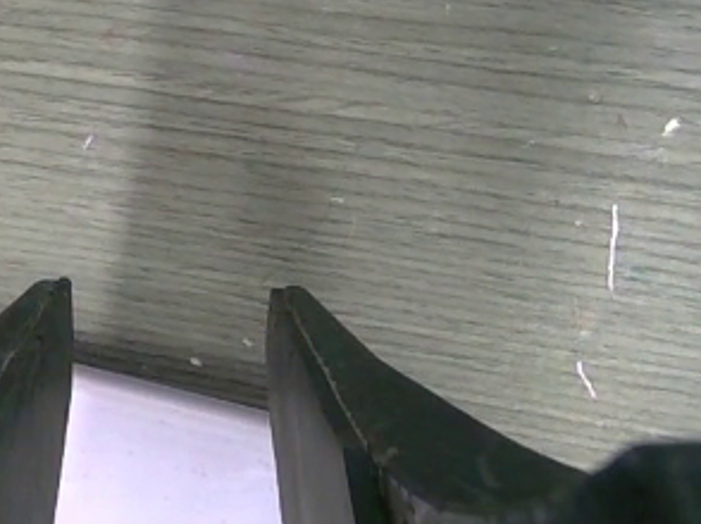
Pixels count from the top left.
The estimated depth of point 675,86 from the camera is 0.19 m.
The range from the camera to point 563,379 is 0.20 m.
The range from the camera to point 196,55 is 0.18 m.
